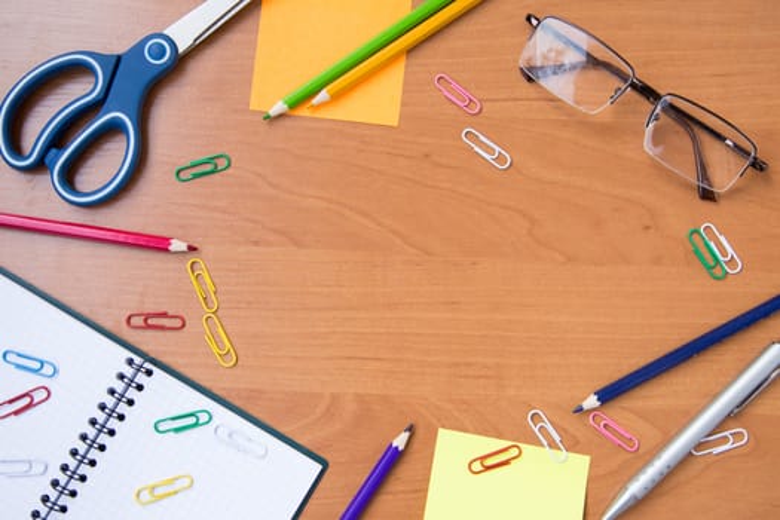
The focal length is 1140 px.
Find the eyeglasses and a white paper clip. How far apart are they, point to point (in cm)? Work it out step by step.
Eyeglasses: pixel (667, 116), depth ~ 56.7 cm
White paper clip: pixel (725, 444), depth ~ 55.8 cm
Offset in the image plane ~ 16.3 cm
Depth offset = 56.7 - 55.8 = 0.9 cm
Total distance = sqrt(offset in the image plane**2 + depth offset**2) = sqrt(16.3**2 + 0.9**2) = 16.3 cm
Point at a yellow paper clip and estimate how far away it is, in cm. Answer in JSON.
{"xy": [162, 489], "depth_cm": 56.0}
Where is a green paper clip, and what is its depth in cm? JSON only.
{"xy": [183, 422], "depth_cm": 56.3}
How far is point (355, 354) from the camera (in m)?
0.56
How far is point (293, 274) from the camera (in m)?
0.57
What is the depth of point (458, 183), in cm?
56.9
